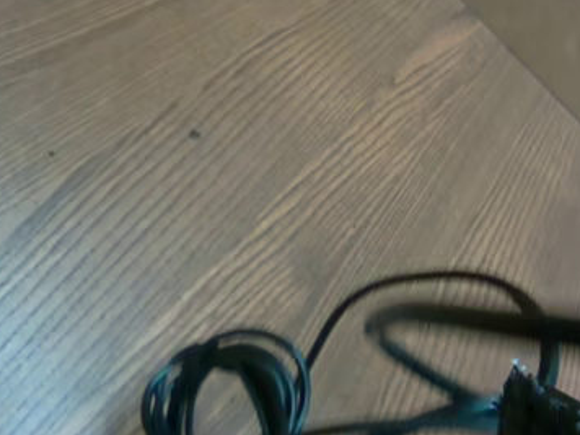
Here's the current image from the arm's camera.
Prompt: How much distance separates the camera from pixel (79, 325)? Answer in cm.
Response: Roughly 33.0 cm

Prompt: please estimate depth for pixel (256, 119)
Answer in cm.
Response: Roughly 47.6 cm

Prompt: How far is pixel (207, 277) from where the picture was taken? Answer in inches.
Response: Roughly 15.3 in

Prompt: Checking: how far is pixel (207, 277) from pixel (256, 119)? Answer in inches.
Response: Roughly 6.3 in

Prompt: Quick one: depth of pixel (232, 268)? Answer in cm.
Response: Roughly 40.3 cm

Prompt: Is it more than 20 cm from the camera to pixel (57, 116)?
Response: Yes

